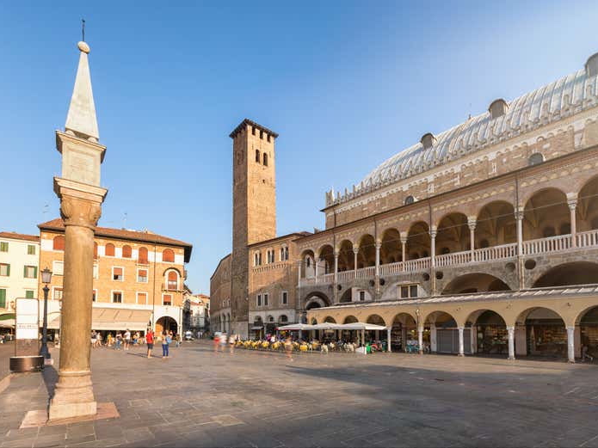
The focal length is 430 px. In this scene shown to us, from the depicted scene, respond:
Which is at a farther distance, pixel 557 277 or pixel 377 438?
pixel 557 277

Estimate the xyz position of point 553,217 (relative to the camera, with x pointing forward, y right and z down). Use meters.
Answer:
(24.87, 14.81, -0.40)

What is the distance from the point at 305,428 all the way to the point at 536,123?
87.2ft

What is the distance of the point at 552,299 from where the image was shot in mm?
18838

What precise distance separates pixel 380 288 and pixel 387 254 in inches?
244

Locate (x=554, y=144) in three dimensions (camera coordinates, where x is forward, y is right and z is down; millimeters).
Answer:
(25675, 15343, -4799)

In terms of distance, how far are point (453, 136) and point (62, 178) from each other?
3171 cm

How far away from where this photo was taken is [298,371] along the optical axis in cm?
1563

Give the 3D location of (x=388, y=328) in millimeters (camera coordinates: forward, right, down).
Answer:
(27083, 5643, 6616)

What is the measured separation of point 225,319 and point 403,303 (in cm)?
3673

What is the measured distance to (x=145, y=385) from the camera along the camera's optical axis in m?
11.5

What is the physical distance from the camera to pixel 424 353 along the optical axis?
25465 mm

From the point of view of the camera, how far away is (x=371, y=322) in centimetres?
3114

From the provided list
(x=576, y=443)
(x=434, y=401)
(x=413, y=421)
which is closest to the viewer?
(x=576, y=443)

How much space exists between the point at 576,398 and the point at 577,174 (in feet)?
46.4

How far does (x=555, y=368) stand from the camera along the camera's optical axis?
638 inches

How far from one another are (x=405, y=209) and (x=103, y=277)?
3013cm

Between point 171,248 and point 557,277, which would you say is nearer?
point 557,277

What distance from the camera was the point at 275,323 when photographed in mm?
42189

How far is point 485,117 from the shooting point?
32970mm

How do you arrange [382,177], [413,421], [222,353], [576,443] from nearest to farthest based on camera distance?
[576,443] → [413,421] → [222,353] → [382,177]

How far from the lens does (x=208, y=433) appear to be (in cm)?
642
